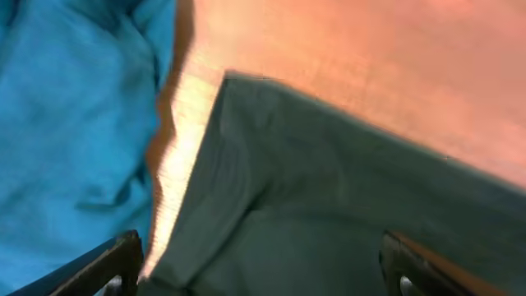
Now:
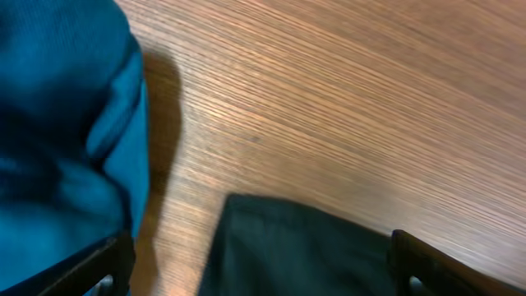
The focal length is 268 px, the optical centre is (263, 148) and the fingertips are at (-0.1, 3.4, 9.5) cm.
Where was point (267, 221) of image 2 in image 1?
[254, 96]
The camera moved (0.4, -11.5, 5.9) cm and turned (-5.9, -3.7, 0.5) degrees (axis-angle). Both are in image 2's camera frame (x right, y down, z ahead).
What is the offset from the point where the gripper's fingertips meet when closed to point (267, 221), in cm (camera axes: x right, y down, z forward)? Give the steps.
Match in image 1: (254, 96)
Lens distortion: small
Without the rotation = (254, 96) rotated by (5.9, 3.7, -0.5) degrees = (271, 67)
Disparity in y = 67 - 221 = -154 px
Pixels from centre = 67 - 148 = -81 px
Depth = (focal length * move down - pixels from centre * move ahead) / disparity = (268 * (-11.5) - (-81) * 5.9) / (-154) = (-3082 - (-477.9)) / (-154) = -2604.1 / (-154) = 16.9 cm
Right of the camera = (x - centre x) * depth / focal length = (267 - 263) * 16.9 / 268 = 0.3 cm
Down from the camera = (y - centre y) * depth / focal length = (221 - 148) * 16.9 / 268 = 4.6 cm
Offset = (right, down, depth) - fingertips = (0.3, 4.6, 16.9) - (-0.1, 3.4, 9.5) = (0.4, 1.2, 7.4) cm
If I closed now, would that point be between the fingertips? no
